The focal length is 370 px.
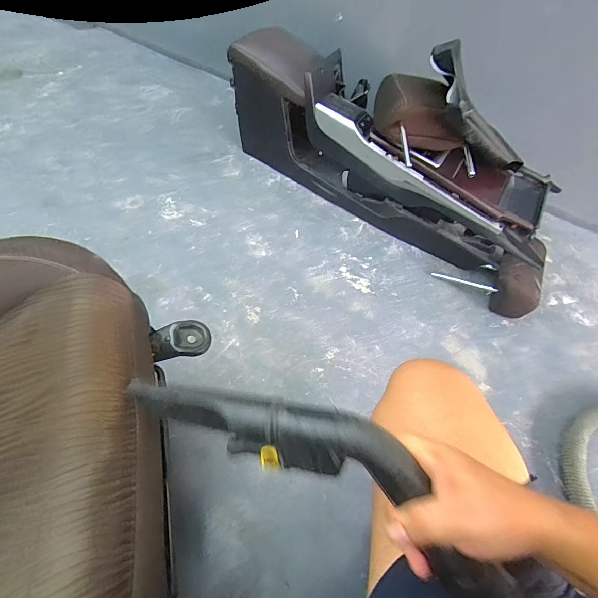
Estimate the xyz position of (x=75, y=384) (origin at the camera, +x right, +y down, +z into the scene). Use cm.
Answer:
(-21.1, 8.0, 34.8)

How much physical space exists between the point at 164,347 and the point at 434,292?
2.344ft

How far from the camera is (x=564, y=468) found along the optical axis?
29.47 inches

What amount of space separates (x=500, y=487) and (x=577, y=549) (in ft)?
0.183

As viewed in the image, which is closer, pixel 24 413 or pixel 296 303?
pixel 24 413

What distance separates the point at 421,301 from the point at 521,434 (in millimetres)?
373

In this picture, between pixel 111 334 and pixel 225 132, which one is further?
pixel 225 132

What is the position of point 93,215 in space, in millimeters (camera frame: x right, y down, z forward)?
(-585, -238, 1048)

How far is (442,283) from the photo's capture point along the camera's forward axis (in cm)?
102.3

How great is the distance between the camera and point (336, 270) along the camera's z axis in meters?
1.012

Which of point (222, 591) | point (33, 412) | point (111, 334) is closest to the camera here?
point (33, 412)

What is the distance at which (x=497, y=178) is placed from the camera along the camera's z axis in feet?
2.974

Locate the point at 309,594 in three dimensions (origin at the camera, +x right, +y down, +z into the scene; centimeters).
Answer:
(1.8, 49.1, 61.3)

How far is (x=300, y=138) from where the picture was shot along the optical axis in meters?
1.106

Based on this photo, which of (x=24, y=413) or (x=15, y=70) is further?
(x=15, y=70)

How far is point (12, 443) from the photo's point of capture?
12.99 inches

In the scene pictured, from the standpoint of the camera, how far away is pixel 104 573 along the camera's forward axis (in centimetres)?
28.0

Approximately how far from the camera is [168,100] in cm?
143.1

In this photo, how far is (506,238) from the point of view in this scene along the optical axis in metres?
0.914

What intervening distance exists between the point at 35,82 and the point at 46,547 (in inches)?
69.85

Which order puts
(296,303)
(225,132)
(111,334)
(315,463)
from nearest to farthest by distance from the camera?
(315,463) → (111,334) → (296,303) → (225,132)

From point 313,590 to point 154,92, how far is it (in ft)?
5.435

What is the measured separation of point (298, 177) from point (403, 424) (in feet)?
3.086
